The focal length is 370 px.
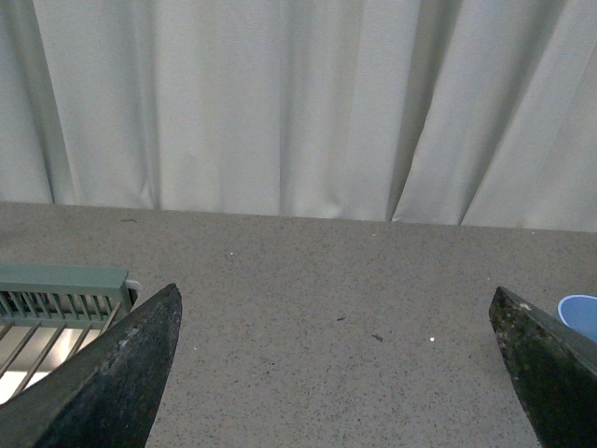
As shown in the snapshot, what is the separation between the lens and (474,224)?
0.650 metres

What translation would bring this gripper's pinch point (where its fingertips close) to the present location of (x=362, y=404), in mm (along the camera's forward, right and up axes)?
(268, 54, -156)

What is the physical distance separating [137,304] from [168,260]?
0.282 ft

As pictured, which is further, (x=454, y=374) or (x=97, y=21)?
(x=97, y=21)

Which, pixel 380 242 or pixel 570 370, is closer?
pixel 570 370

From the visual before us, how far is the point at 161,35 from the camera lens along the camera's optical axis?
1.660ft

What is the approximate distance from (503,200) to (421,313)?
0.276 m

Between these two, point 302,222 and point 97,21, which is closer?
point 97,21

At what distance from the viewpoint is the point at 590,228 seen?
0.654m

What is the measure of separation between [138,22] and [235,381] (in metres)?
0.484

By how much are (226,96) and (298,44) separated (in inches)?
4.98

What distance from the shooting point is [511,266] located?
22.46 inches

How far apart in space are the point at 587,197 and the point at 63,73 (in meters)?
0.842

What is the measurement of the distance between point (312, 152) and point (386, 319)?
0.283 meters

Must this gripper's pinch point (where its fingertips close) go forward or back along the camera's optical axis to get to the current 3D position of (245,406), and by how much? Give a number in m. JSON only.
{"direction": "forward", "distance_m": 0.259}

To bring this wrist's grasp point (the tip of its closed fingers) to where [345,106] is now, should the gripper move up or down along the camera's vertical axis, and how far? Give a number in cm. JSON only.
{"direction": "up", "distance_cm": 20.0}

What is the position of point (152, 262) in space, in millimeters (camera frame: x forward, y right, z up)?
(532, -208, -47)

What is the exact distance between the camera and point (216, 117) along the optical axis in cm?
56.2

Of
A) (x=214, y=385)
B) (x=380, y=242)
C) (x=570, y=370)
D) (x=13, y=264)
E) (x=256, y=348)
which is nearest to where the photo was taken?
(x=570, y=370)

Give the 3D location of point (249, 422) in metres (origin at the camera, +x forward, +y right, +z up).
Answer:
(0.348, -0.046, -0.181)

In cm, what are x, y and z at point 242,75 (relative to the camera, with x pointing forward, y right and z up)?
(52.2, -7.7, 21.7)

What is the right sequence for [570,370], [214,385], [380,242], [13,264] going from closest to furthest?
[570,370]
[214,385]
[13,264]
[380,242]

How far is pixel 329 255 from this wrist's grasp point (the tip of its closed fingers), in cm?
46.9

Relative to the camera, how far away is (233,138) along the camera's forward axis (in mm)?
577

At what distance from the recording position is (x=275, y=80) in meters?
0.526

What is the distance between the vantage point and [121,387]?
0.072 meters

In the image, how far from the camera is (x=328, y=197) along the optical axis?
63.8 cm
